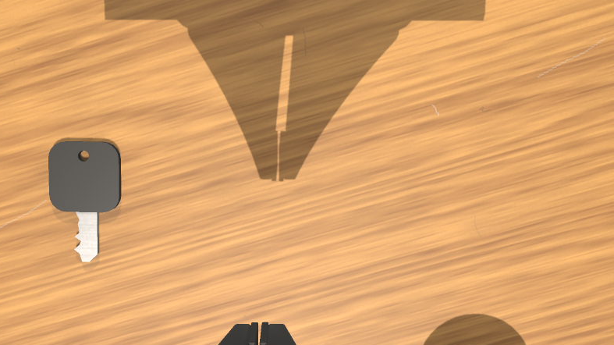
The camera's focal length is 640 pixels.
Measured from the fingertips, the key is 10.8 centimetres away.
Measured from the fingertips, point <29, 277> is 12.3 centimetres away.
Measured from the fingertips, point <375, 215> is 9.2 centimetres away.
